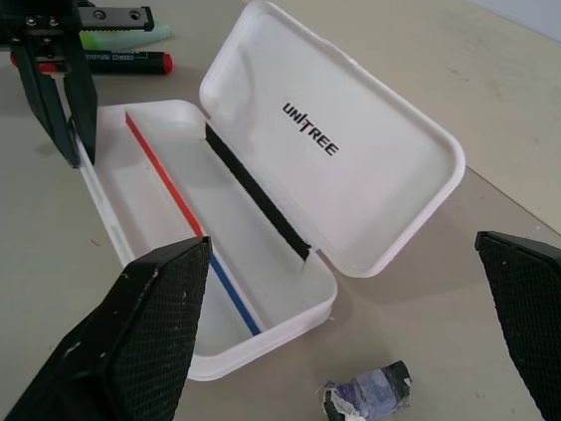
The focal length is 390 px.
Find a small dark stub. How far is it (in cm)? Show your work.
Location: (367, 393)
Opposite edges: (325, 413), (410, 378)
Span in pixels = √((410 - 325)² + (413 - 378)²) = 92 px
Actual span ≈ 4.3 cm
Depth = focal length · actual span / span in pixels = 390 · 4.3 / 92 = 18.2 cm
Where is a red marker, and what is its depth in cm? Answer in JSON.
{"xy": [118, 64], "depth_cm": 33.9}
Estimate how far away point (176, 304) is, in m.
0.078
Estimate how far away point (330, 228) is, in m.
0.226
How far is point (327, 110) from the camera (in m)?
0.229
